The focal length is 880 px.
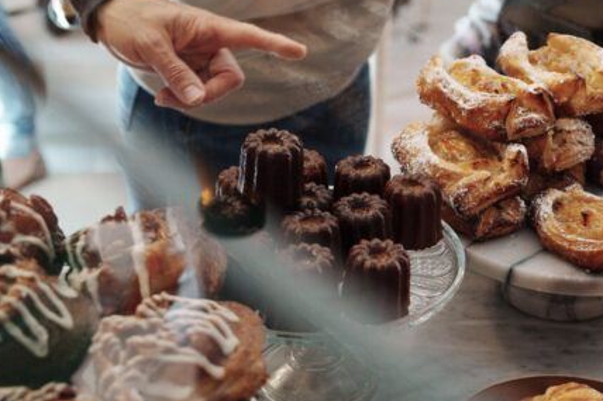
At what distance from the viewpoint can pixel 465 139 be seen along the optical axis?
3.59 feet

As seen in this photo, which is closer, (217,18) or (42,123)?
(42,123)

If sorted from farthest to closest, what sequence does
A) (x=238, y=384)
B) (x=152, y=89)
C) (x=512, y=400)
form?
(x=152, y=89) > (x=512, y=400) > (x=238, y=384)

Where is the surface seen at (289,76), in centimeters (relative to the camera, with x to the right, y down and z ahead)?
(-2, -17, 123)

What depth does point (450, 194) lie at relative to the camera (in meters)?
1.02

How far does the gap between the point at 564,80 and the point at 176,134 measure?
1.70ft

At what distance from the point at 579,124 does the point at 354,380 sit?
1.43ft

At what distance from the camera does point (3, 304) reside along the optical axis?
1.87 ft

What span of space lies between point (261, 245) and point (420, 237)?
0.19 m

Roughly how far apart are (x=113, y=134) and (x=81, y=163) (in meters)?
0.06

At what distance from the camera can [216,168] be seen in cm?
104

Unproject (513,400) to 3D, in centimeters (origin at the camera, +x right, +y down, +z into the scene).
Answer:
(19, 18, 80)

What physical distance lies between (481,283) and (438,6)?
4.74 ft

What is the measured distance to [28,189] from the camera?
65cm

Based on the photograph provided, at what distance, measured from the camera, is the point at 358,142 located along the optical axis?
4.69 ft

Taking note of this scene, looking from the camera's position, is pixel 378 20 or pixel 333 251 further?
pixel 378 20

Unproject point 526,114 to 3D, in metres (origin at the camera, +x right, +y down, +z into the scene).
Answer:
(0.26, -0.10, 1.05)

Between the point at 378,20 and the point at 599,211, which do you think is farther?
the point at 378,20

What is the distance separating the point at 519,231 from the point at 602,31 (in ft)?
1.28

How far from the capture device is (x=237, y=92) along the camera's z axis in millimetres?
1191

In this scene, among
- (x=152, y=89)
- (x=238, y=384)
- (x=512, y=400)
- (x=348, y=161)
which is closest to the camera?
(x=238, y=384)

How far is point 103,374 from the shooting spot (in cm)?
56

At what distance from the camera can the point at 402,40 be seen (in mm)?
2565
